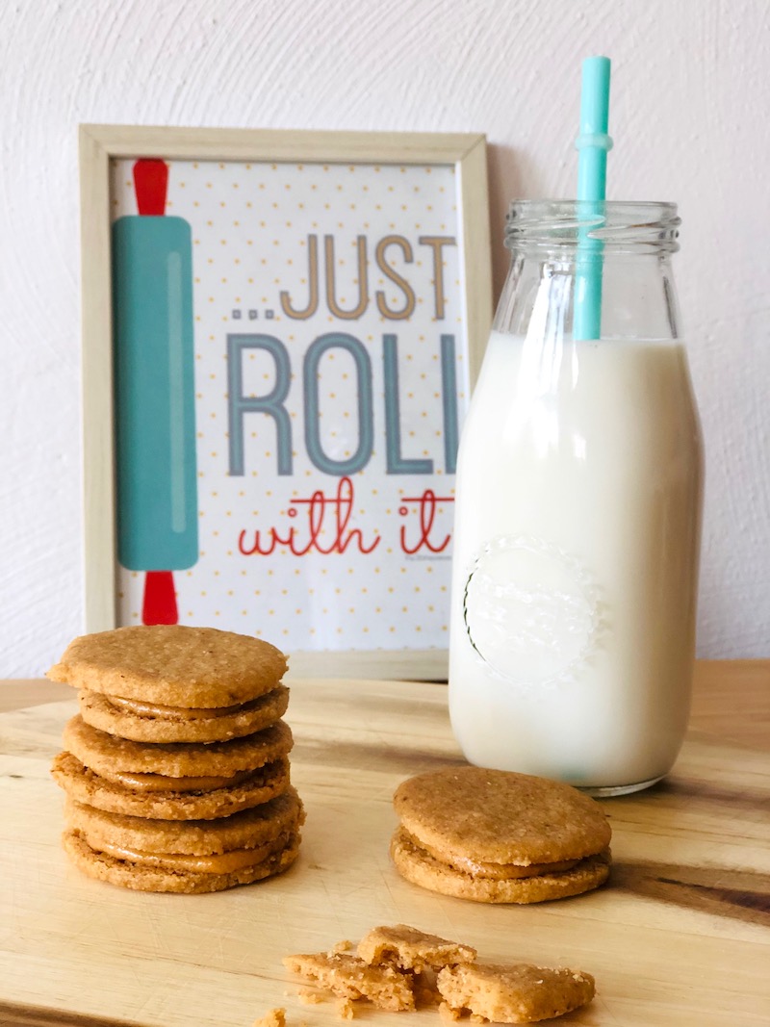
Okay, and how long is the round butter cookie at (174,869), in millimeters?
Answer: Approximately 54 mm.
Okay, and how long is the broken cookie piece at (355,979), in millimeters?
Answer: Approximately 30 mm.
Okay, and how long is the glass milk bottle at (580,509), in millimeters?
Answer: Approximately 162 mm.
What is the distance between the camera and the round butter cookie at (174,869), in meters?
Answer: It's roughly 0.438 m from the lens.
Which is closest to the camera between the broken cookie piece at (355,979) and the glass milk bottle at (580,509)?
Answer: The broken cookie piece is nearer.
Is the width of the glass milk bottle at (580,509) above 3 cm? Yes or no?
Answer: Yes.
